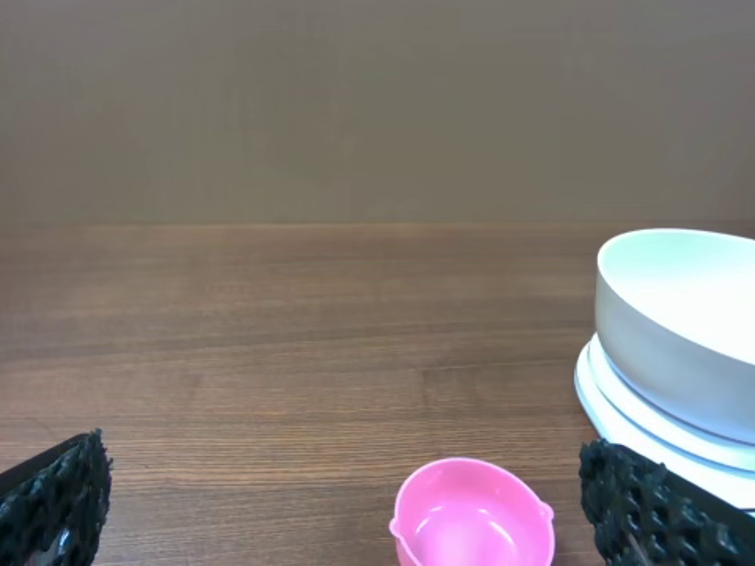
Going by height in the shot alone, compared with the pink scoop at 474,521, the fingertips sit higher.
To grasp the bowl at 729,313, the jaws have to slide right.
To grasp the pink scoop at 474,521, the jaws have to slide right.
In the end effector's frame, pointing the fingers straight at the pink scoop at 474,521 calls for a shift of 62 millimetres right and 161 millimetres down.
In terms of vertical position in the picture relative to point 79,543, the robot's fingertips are further up.
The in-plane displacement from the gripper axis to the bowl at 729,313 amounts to 260 millimetres right and 102 millimetres down.
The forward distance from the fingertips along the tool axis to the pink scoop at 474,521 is 117 millimetres.
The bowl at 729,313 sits 354 millimetres from the camera.
